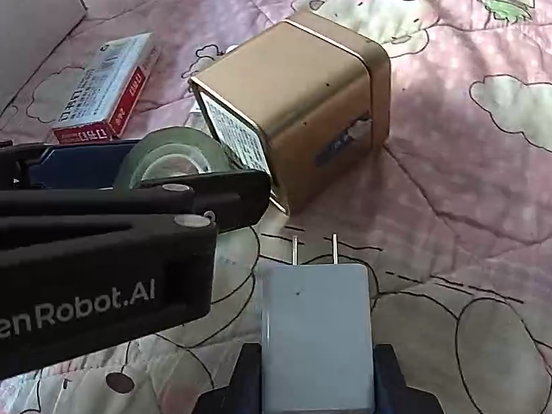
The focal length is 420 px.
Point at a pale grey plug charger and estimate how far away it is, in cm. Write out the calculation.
Location: (317, 344)
Opposite edges: (262, 328), (370, 326)
Size in the image = √((370 - 262)² + (328 - 326)²) = 108 px
Actual size ≈ 3.0 cm
Distance = focal length · actual size / size in the image = 420 · 3.0 / 108 = 11.7 cm
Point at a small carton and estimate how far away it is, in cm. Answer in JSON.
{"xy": [104, 98], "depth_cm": 17.5}
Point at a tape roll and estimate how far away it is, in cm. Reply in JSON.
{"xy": [177, 151], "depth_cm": 15.2}
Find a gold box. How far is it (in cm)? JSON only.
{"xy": [299, 102], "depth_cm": 11.8}
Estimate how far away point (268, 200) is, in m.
0.142
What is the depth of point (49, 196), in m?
0.075
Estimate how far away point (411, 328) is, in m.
0.128
